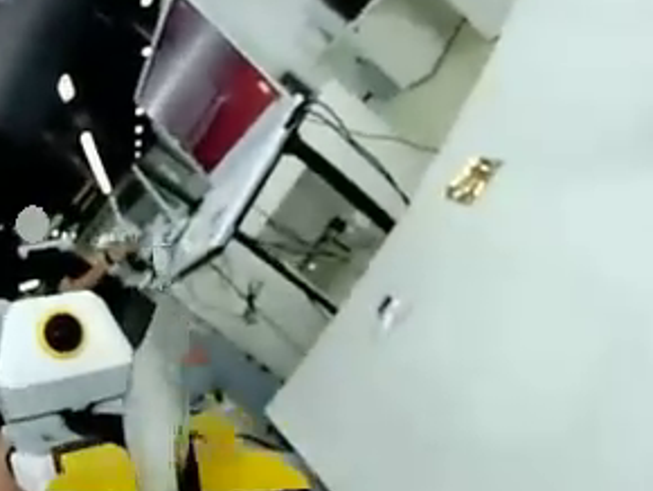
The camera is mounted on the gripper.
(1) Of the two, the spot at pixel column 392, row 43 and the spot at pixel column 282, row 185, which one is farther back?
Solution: spot at pixel column 392, row 43
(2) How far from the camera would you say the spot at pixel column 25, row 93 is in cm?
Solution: 69.7
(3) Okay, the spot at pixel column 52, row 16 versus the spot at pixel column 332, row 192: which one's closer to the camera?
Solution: spot at pixel column 52, row 16
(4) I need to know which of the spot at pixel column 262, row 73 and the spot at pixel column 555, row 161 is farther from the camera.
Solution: spot at pixel column 262, row 73
